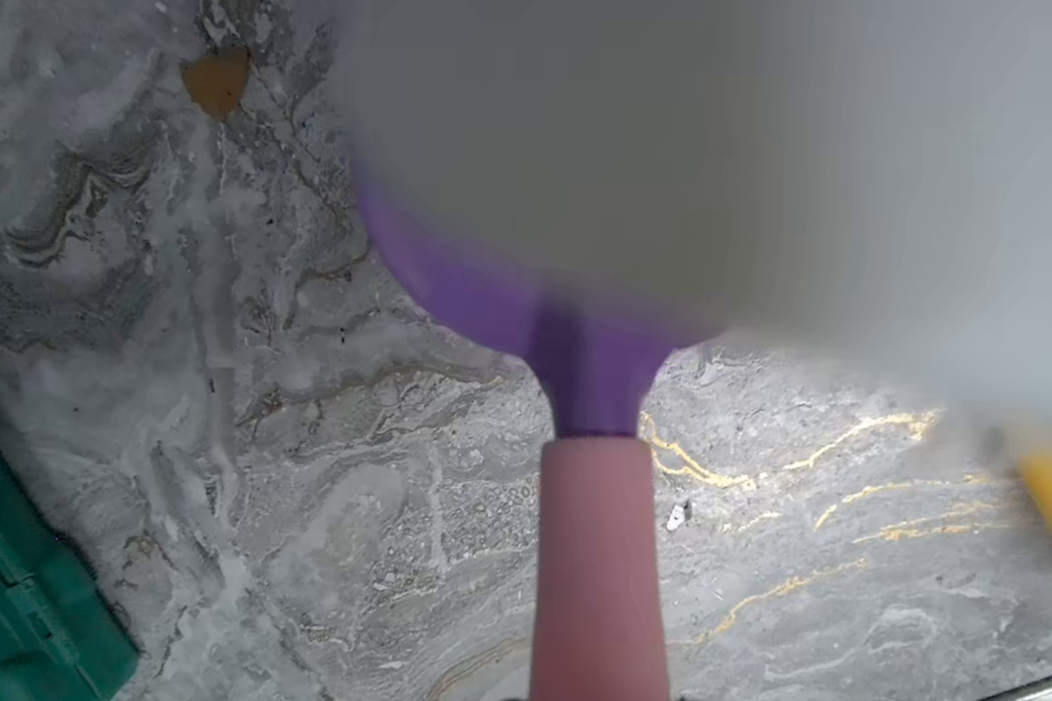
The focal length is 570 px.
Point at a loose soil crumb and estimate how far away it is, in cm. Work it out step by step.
Location: (214, 79)
Edge pixels: (191, 98), (251, 68)
Size in the image = sqrt((251 - 191)^2 + (98 - 68)^2) = 67 px
Actual size: about 2.3 cm
Depth = focal length * actual size / size in the image = 570 * 2.3 / 67 = 19.6 cm
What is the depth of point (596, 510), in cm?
8.4
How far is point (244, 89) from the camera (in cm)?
19.9
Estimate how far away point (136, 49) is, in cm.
20.0
